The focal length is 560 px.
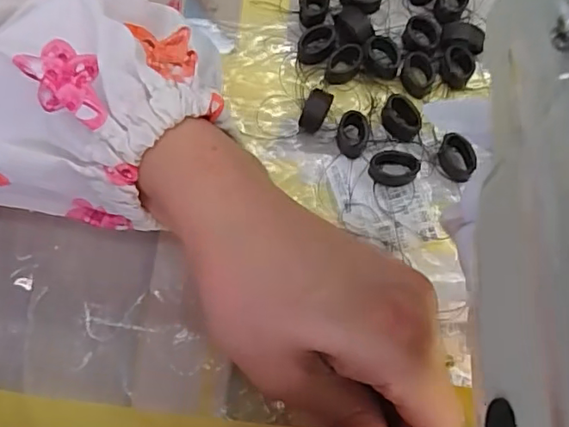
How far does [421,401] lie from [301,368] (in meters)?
0.037

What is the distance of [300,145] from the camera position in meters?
0.262

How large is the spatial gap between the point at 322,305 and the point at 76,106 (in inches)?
4.15

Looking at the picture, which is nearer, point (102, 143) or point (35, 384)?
point (102, 143)

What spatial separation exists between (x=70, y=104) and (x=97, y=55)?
2.1 cm

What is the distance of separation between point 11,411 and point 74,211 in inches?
3.32

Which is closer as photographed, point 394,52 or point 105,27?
point 105,27

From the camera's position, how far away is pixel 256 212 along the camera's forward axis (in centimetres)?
17.9

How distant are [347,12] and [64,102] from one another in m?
0.156

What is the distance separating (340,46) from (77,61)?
0.133 meters

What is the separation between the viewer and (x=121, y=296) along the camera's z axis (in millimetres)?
228

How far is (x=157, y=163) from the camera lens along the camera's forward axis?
18.7cm

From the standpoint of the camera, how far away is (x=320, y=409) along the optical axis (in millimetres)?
186

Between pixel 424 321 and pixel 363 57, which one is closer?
pixel 424 321

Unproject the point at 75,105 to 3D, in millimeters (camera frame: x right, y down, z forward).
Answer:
(-71, -37, 184)

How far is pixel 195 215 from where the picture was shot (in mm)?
178

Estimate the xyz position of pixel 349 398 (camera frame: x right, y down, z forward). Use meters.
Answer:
(0.021, 0.060, 0.184)

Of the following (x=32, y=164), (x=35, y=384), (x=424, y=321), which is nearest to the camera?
(x=424, y=321)

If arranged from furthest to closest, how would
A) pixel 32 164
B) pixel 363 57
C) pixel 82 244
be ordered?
1. pixel 363 57
2. pixel 82 244
3. pixel 32 164

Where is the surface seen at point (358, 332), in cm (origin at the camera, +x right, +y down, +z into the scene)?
(2.2, 3.5, 16.4)

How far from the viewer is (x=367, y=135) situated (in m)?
0.257

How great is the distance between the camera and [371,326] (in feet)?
0.537

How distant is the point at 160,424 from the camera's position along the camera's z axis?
8.46 inches
